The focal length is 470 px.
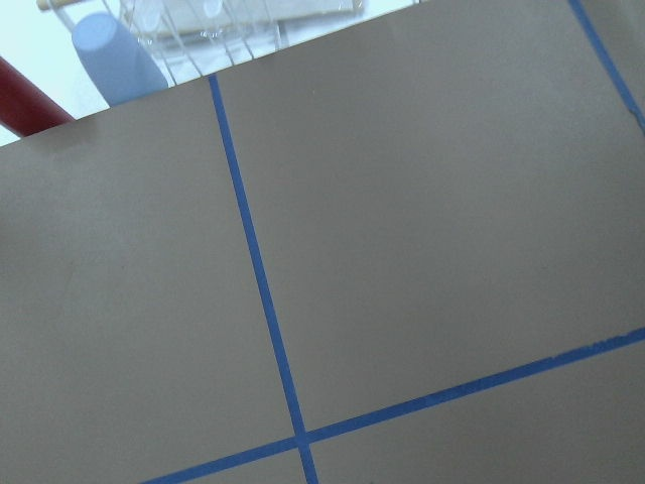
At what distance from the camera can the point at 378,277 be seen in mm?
453

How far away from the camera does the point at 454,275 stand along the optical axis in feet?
1.458

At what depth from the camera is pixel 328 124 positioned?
503mm

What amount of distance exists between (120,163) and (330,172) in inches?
9.30

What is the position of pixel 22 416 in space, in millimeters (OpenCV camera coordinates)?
(-297, 170, 461)

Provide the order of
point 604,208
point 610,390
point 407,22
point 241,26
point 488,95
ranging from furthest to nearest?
point 241,26
point 407,22
point 488,95
point 604,208
point 610,390

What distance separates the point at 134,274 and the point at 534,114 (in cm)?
44.2

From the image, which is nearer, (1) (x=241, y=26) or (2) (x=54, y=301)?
(2) (x=54, y=301)

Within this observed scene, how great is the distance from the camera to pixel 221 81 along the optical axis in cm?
53.5

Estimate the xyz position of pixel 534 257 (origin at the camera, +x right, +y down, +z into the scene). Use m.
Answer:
(0.198, 0.012, 0.439)

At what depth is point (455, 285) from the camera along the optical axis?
0.442 m

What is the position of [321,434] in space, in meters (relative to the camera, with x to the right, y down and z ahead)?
(-0.001, 0.170, 0.422)

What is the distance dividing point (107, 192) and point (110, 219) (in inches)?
1.29

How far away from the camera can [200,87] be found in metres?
0.537

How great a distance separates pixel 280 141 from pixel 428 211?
17.4cm

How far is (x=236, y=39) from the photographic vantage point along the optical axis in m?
0.623

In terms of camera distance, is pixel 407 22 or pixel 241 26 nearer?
pixel 407 22

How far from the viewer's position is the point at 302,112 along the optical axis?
20.13 inches

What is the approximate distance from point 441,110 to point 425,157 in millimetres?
56

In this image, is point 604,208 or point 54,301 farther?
point 54,301

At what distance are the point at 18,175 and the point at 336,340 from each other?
409 millimetres

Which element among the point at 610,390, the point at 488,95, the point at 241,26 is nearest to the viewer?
the point at 610,390

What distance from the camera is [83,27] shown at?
504 mm
